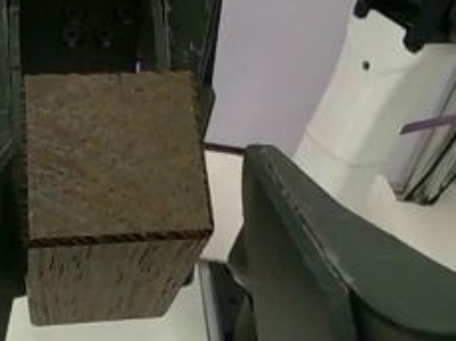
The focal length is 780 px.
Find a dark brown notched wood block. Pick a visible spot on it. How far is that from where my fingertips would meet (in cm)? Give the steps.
Where the fingertips would meet: pixel (133, 158), depth: about 14.9 cm
Dark brown notched wood block: pixel (119, 225), depth: about 11.5 cm
Forward = object depth - fingertip depth = 11.5 - 14.9 = -3.4 cm
Right of the fingertips: about -0.1 cm
Down from the fingertips: about 0.6 cm
Distance = sqrt(forward^2 + right^2 + down^2) = sqrt((-3.4)^2 + (-0.1)^2 + 0.6^2) = 3.5 cm
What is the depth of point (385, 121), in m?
0.532
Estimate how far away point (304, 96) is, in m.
0.924
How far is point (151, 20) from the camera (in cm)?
18.5
